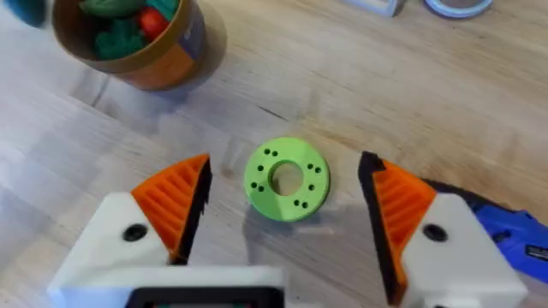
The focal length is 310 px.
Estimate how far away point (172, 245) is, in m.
0.139
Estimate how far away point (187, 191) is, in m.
0.170
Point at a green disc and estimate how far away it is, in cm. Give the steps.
Pixel: (284, 150)
Opposite edges: (256, 149), (316, 209)
Size in the image = sqrt((316 - 256)^2 + (209 - 149)^2) = 85 px
Real size ≈ 8.8 cm
Distance = focal length * real size / size in the image = 310 * 8.8 / 85 = 32.1 cm
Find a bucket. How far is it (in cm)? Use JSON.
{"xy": [158, 68], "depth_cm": 32.1}
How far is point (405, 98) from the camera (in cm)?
34.4
